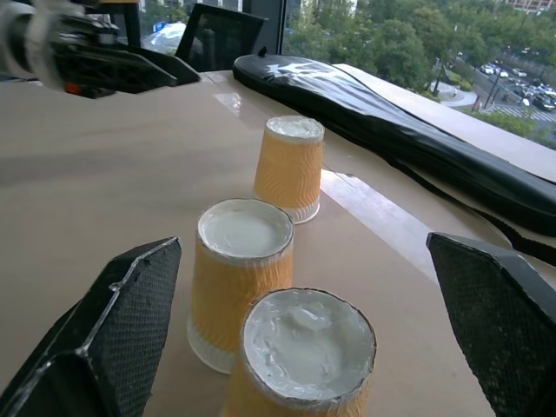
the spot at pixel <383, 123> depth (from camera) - 47.1 cm.
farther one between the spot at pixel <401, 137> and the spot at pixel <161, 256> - The spot at pixel <401, 137>.
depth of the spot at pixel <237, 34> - 102.1 cm.
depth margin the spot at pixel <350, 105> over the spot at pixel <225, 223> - 33.2 cm.
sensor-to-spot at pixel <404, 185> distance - 40.8 cm.
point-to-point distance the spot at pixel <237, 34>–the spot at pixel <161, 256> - 107.9 cm.
